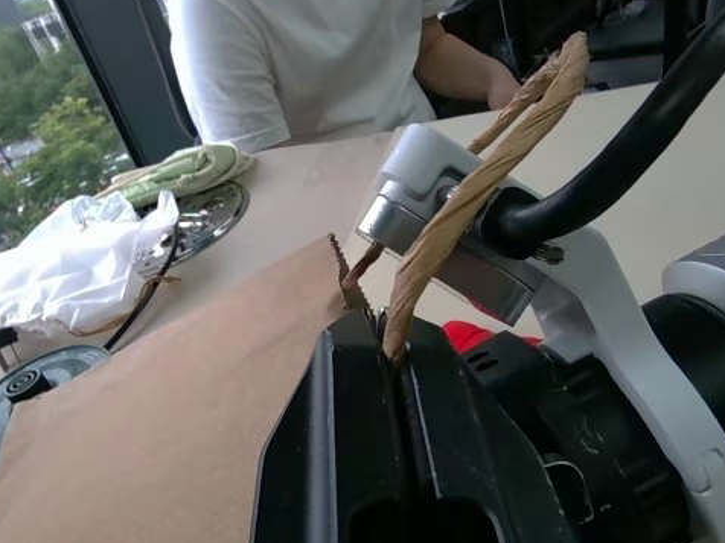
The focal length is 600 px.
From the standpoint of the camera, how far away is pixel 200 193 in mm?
697

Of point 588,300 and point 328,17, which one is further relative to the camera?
point 328,17

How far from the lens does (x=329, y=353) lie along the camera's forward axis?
78mm

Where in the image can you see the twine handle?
(480,190)

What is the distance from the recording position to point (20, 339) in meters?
0.51

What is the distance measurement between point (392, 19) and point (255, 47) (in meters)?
0.21

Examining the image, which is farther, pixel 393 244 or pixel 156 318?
pixel 156 318

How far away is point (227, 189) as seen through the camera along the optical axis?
684 millimetres

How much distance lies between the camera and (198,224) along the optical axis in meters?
0.62

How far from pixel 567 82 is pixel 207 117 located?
80.6 cm

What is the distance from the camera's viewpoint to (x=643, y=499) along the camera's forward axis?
0.12m

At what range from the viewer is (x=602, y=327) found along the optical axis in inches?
4.99

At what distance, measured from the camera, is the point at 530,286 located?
12.6 centimetres

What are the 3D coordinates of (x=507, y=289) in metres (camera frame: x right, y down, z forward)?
(0.030, 0.004, 0.125)

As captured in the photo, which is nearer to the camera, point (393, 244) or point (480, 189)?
point (480, 189)

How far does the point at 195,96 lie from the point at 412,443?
86.3 centimetres

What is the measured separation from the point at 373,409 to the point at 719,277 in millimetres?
119

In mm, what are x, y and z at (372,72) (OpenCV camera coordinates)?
(15, -288, 892)
